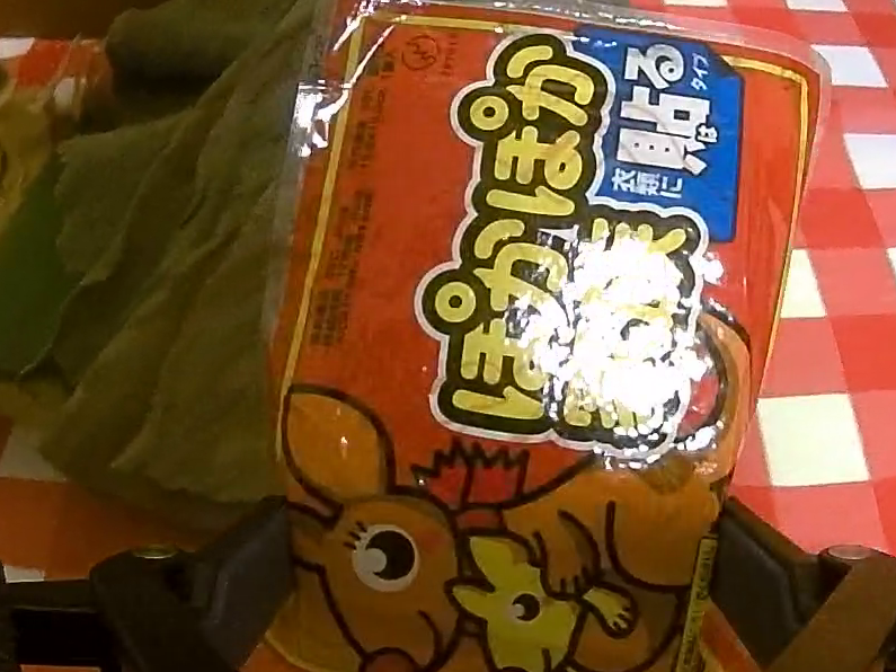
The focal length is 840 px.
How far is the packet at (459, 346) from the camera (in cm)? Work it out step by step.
True size ≈ 8.1 cm
Endpoints: (273, 316), (755, 396)
Apparent size = √((755 − 273)² + (396 − 316)²) = 489 px
Depth = focal length × true size / apparent size = 840 × 8.1 / 489 = 13.9 cm
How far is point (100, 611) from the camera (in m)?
0.081
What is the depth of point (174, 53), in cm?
24.4
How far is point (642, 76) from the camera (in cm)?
13.9
